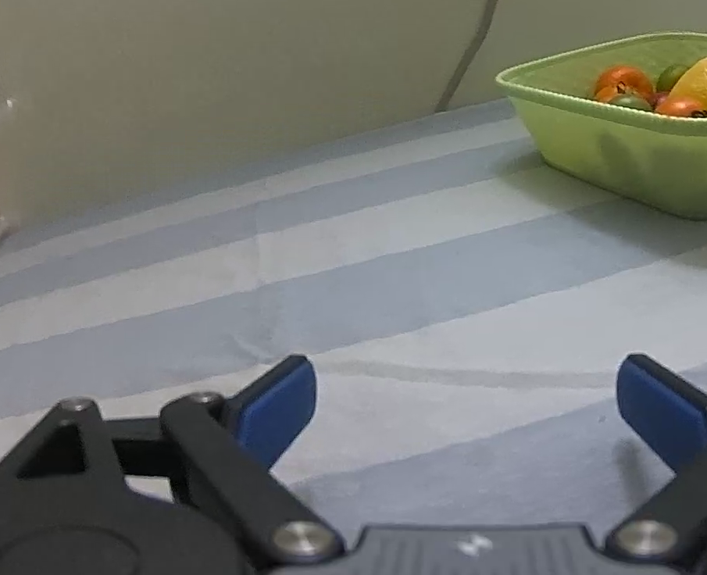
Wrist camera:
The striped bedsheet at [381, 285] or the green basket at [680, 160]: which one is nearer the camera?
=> the green basket
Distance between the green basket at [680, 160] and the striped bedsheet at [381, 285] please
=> roughly 13.6 cm
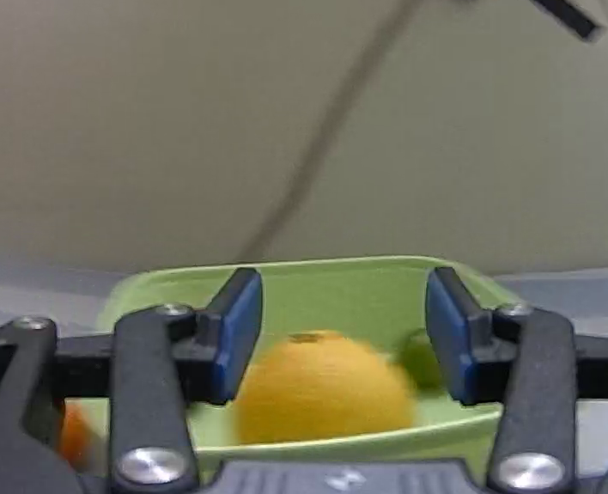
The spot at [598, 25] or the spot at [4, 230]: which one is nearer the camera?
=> the spot at [598, 25]
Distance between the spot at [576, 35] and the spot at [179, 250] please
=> roughly 34.8 cm
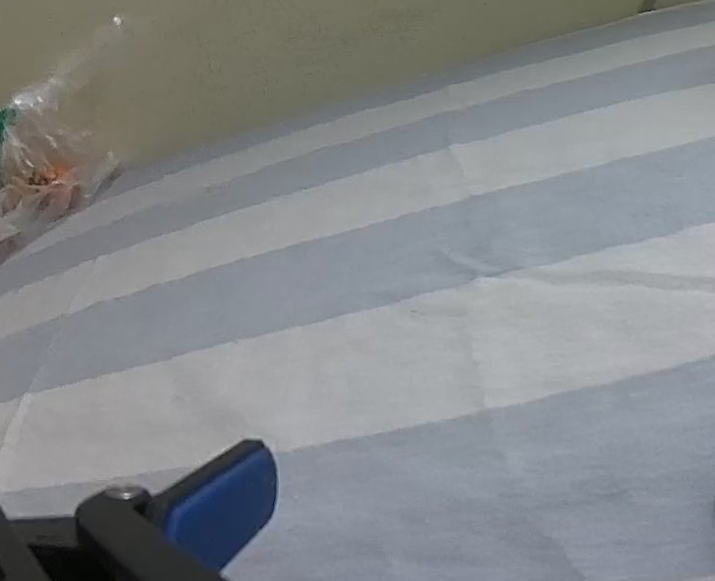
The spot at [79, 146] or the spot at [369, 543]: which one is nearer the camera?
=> the spot at [369, 543]
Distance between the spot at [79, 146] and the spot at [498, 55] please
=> roughly 32.9 cm
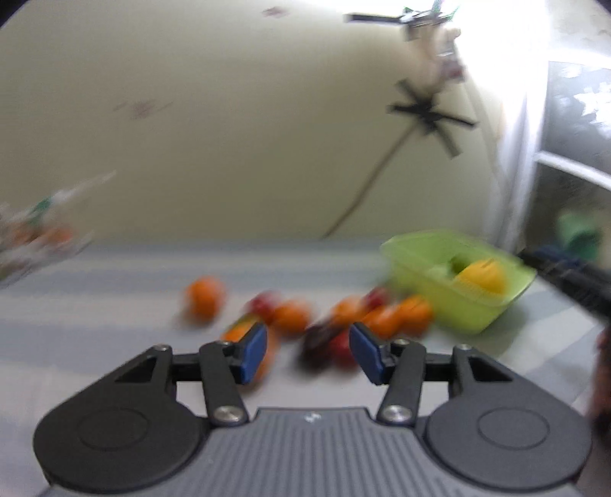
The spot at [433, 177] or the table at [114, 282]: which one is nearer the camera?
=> the table at [114, 282]
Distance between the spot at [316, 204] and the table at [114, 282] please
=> roughly 33.9 cm
